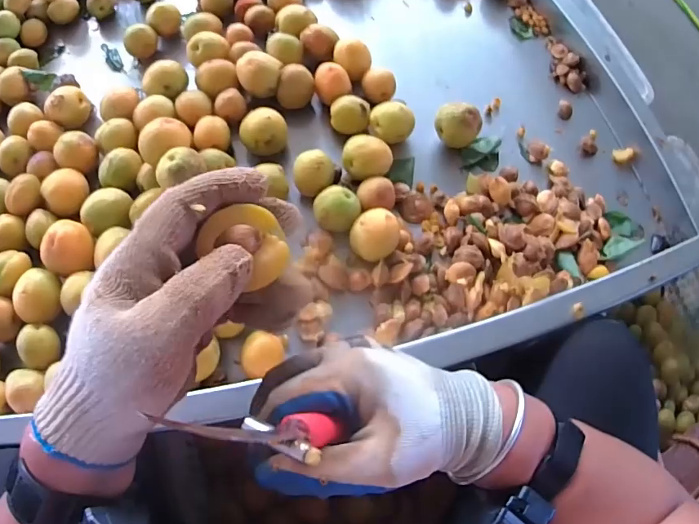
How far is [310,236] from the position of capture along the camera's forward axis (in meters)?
0.45

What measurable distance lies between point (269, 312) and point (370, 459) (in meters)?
0.09

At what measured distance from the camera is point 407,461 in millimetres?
231

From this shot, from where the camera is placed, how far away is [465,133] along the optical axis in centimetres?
46.7

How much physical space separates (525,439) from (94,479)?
236mm

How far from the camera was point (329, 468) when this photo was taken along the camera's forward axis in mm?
222

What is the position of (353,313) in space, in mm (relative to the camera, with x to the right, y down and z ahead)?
(4, 45, 447)

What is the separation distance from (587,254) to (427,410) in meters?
0.27

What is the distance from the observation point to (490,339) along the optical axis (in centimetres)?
37.1

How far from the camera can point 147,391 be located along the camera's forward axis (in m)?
0.20

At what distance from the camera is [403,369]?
251 millimetres

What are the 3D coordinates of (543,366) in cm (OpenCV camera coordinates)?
(17.3, 9.0, 40.8)

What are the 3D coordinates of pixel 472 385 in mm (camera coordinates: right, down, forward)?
(71, 68, 269)

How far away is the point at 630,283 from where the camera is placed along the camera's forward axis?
1.285ft

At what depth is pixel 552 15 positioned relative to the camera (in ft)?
1.80
